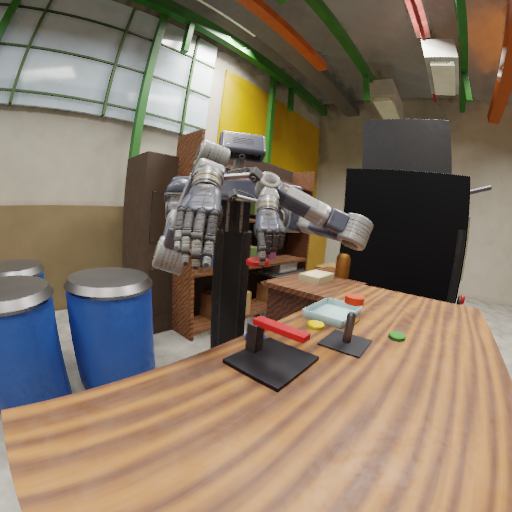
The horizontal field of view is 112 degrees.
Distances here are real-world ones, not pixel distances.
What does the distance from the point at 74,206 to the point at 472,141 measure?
22.880ft

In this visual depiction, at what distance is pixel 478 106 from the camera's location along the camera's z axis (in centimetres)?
354.1

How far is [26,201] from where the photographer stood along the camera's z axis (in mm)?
1920

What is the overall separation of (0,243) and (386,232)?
3.608 metres

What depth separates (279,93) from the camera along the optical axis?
472.1cm

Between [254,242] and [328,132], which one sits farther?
[328,132]

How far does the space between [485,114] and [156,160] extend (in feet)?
20.929

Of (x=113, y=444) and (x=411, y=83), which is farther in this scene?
(x=411, y=83)

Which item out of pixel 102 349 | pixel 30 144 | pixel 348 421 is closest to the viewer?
pixel 348 421

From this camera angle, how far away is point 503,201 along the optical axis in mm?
3545

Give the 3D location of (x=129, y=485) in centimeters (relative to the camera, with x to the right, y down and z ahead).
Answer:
(-16.3, 29.5, 21.5)

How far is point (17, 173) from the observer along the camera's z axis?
1.777m

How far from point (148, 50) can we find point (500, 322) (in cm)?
638.8

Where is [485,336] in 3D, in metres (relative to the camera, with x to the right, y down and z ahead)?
(0.881, 0.309, 0.696)

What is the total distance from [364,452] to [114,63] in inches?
145.30

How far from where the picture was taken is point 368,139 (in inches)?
84.26

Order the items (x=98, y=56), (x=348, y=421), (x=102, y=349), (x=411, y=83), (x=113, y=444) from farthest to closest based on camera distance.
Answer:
(x=411, y=83)
(x=98, y=56)
(x=102, y=349)
(x=348, y=421)
(x=113, y=444)

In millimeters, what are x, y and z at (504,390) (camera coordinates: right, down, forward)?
(619, 335, 375)

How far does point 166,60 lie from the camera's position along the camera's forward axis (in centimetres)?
270.4

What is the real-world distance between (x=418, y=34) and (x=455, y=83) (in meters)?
0.950

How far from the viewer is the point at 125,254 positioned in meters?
2.234

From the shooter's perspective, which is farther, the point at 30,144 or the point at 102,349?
the point at 30,144

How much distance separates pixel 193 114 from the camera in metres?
3.264
